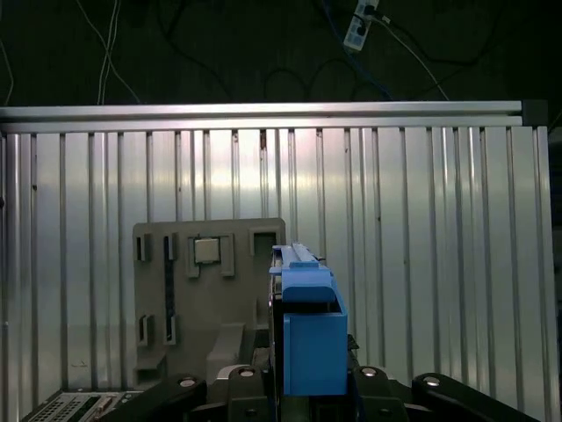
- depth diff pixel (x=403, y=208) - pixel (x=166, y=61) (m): -0.836
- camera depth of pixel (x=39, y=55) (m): 1.332
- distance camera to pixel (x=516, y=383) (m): 0.497
